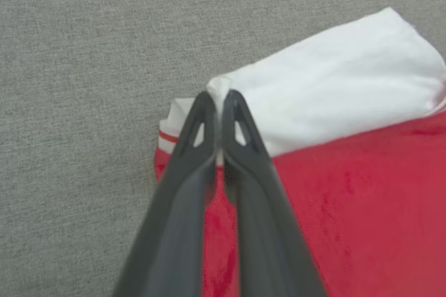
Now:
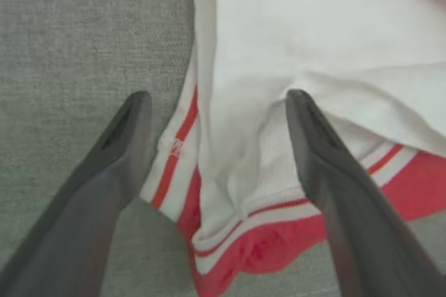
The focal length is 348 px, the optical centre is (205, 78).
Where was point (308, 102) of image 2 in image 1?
moved
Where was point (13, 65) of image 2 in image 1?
out of view
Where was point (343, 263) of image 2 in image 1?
on the gripper
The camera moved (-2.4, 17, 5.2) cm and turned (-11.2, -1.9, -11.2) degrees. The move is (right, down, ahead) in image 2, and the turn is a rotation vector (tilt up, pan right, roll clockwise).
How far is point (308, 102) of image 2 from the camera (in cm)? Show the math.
Same point in image 1: it moved, so can't triangulate
Estimated depth ≈ 9.7 cm
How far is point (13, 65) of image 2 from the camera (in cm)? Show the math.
Same point in image 1: out of view, so can't triangulate
Estimated depth ≈ 11.5 cm
